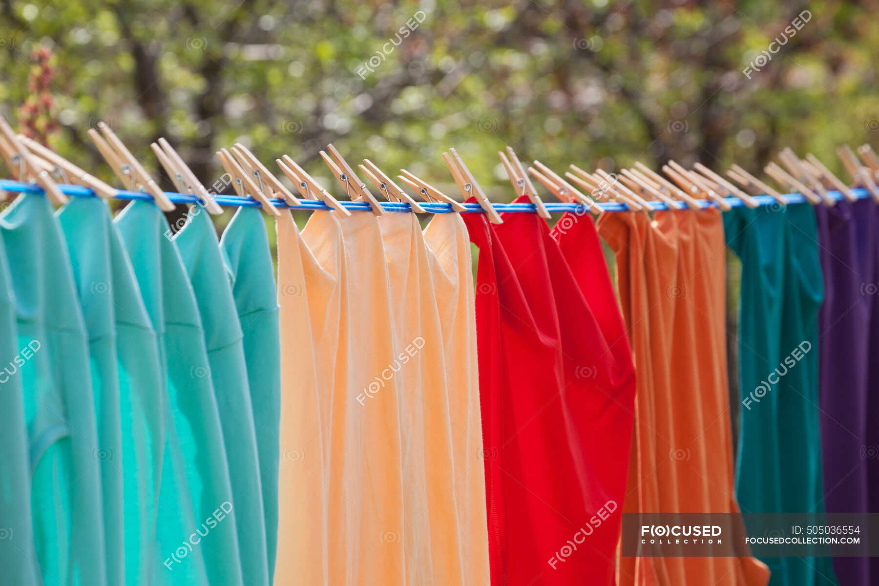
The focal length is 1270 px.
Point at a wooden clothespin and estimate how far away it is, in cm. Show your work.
Position in the image: (68, 170)
Edge pixels: (18, 138), (114, 197)
Apparent size = √((114 − 18)² + (197 − 138)²) = 113 px
Physical size ≈ 8.0 cm
Distance = focal length × physical size ÷ apparent size = 1270 × 8.0 ÷ 113 = 89.9 cm
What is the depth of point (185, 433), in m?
0.97
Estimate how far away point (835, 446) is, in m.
1.36
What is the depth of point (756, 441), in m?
1.35
